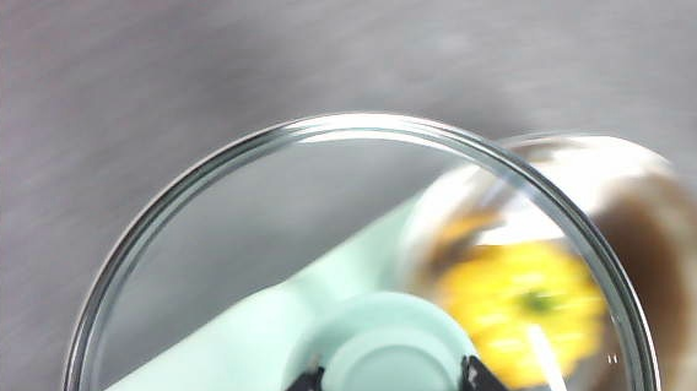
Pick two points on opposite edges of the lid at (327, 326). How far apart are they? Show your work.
Physical span ≈ 15.2 cm
Edges: (77, 326), (644, 326)
Span in the image = 644 - 77 = 567 px
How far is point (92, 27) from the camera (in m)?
0.411
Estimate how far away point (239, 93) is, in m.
0.409
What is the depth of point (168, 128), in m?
0.398
